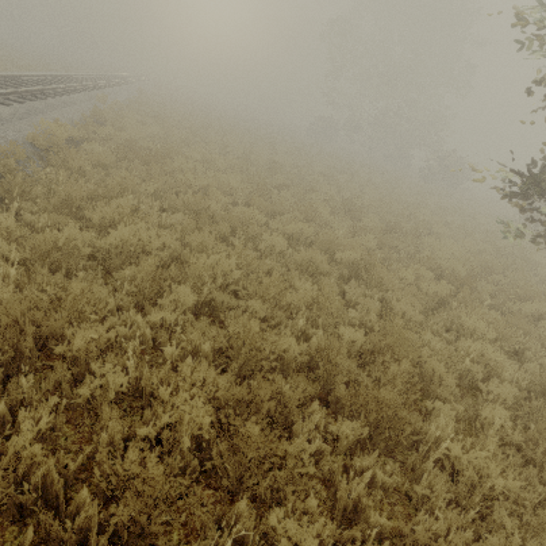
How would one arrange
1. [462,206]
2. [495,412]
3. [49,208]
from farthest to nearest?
[462,206] → [49,208] → [495,412]

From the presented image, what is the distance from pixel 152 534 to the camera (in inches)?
120

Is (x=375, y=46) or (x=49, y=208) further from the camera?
(x=375, y=46)

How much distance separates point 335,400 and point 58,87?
1885 centimetres

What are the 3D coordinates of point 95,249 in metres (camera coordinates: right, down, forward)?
(-2.53, -0.34, 6.34)

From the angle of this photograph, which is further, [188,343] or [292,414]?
[188,343]

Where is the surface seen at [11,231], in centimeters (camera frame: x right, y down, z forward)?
(-338, -54, 579)

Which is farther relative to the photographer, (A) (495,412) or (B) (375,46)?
(B) (375,46)

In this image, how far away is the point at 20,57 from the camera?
32.8 metres

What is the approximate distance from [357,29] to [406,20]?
6.20 metres

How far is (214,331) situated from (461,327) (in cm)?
484

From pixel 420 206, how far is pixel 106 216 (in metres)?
15.2

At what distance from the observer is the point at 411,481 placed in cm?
410

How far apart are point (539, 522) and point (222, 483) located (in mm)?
2638

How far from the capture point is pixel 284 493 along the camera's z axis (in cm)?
331

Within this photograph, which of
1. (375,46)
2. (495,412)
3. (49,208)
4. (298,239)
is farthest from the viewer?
(375,46)

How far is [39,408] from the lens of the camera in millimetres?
3378

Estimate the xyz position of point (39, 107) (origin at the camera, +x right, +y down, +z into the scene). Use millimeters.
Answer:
(-7248, -5184, 13891)

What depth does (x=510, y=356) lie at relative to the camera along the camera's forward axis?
7.31 meters

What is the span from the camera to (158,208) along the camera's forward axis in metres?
8.94

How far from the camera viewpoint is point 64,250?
19.1 feet
